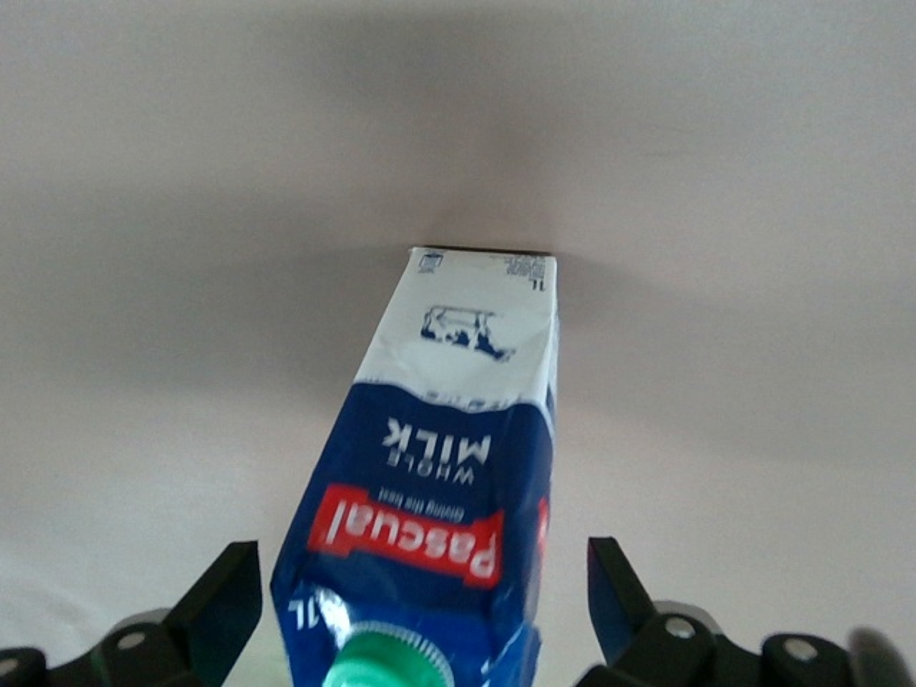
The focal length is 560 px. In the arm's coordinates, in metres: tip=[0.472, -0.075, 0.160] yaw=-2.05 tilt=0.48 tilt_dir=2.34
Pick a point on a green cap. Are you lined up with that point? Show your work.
Green cap: pixel (374, 659)
Where the gripper would land: (425, 547)
Offset right in the image ≈ -0.007 m
Offset up in the image ≈ -0.008 m
Image right, in the arm's axes = (cos(yaw), sin(yaw)) = (cos(-2.05), sin(-2.05)) = (-0.461, -0.887)
Image up, in the arm's axes = (-sin(yaw), cos(yaw)) = (0.887, -0.461)
Move = offset right * image right + offset up * image up = -0.007 * (-0.461, -0.887) + (-0.008) * (0.887, -0.461) = (-0.004, 0.010) m
Goal = tip + move = (0.472, -0.075) + (-0.004, 0.010) = (0.468, -0.065) m
Length of the move = sqrt((-0.004)^2 + 0.010^2) = 0.011 m
Lined up (within 0.02 m)? 0.011 < 0.02, so yes
